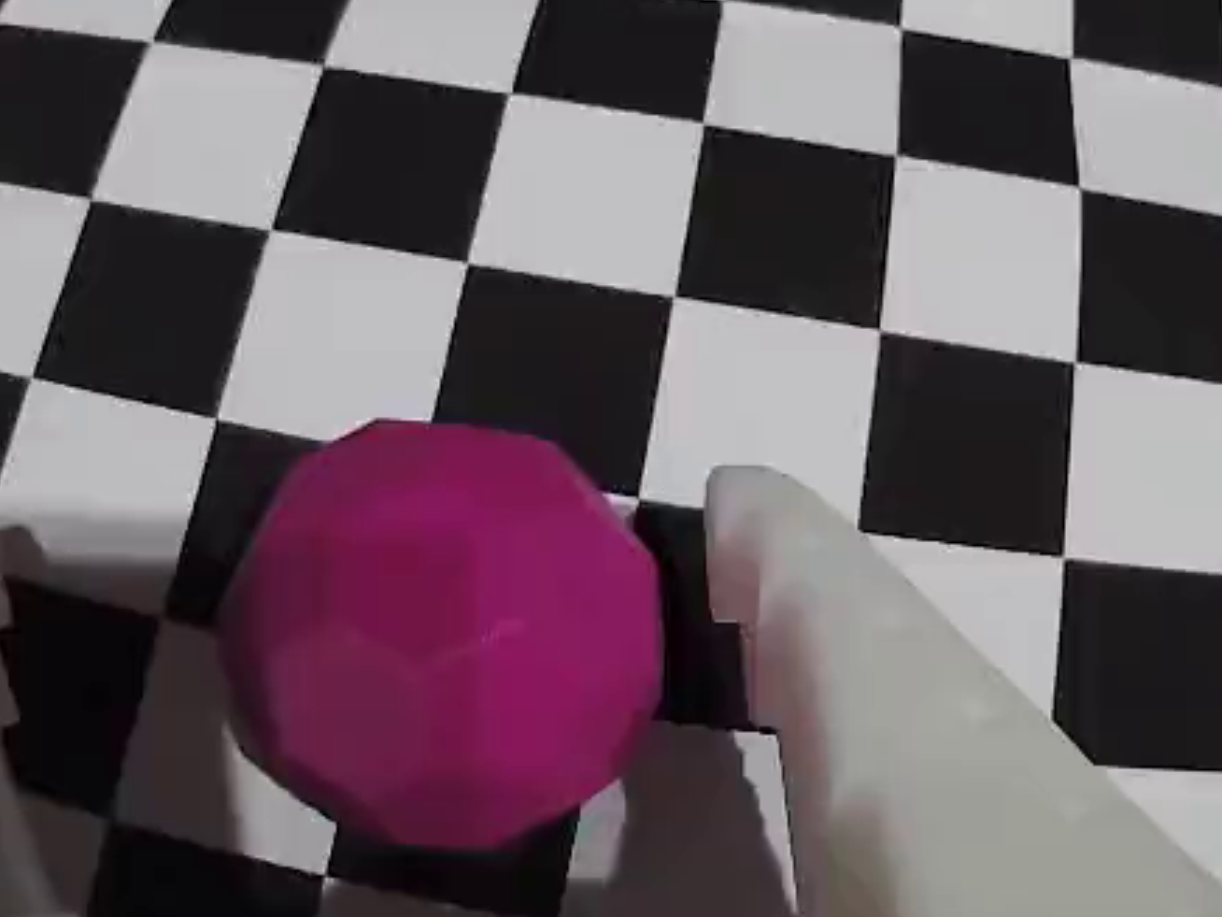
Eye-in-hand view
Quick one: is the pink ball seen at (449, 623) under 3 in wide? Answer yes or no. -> yes
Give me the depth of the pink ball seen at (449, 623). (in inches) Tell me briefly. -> Roughly 4.0 in.
